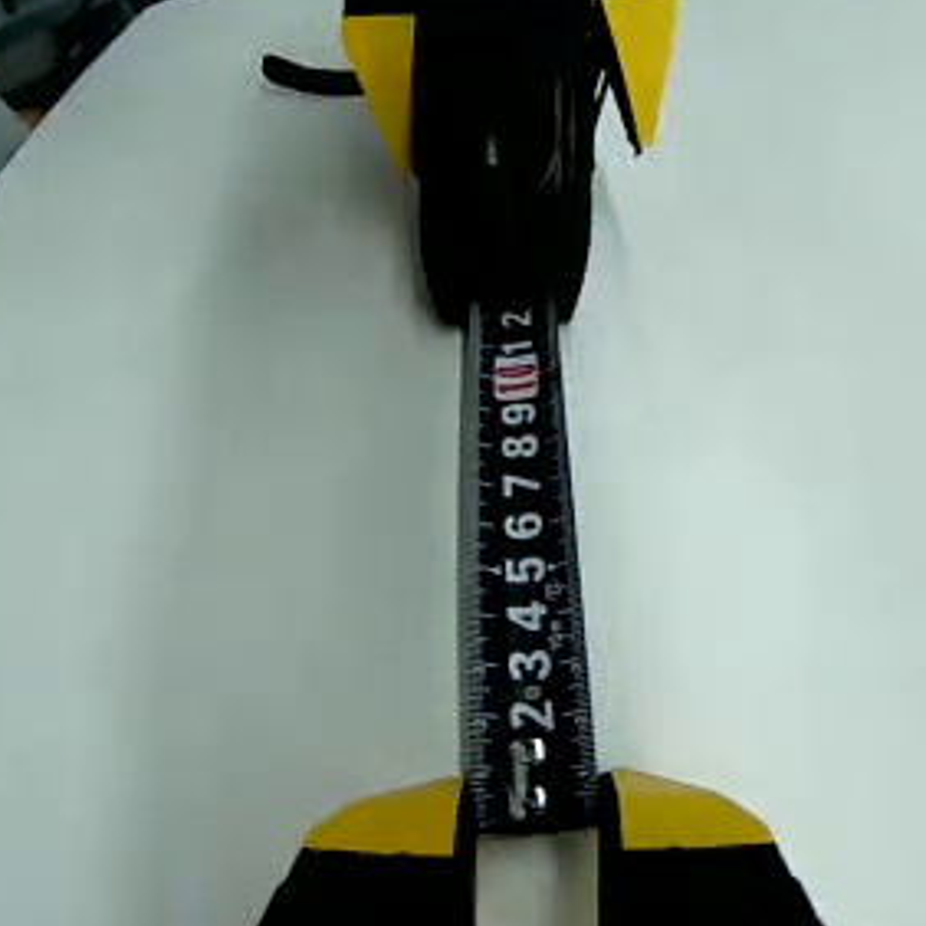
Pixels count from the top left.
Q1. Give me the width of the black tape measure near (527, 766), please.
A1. roughly 0.022 m

